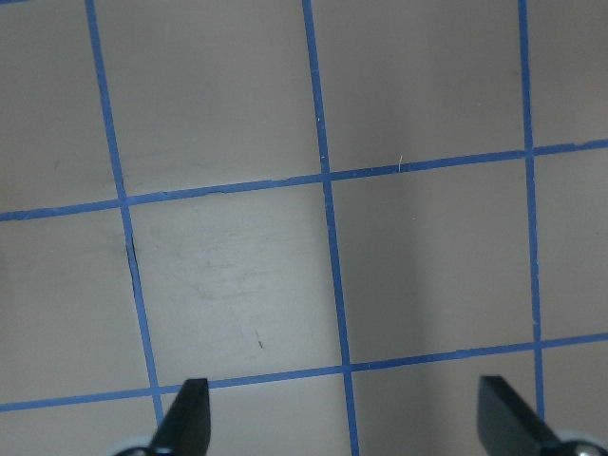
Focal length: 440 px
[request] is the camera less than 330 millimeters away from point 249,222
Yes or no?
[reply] no
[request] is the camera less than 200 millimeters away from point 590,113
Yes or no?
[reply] no
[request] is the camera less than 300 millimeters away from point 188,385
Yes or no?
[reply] yes
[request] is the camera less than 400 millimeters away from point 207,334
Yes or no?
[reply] no
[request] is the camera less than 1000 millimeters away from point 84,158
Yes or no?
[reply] yes
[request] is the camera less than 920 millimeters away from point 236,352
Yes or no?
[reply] yes
